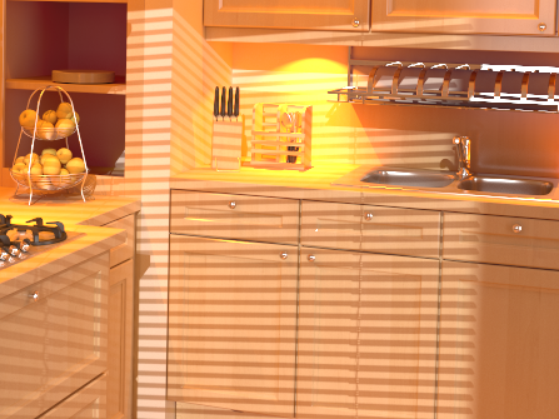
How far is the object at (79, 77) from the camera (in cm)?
393.6
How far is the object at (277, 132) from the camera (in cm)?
397.9
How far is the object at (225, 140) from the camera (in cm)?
388.0
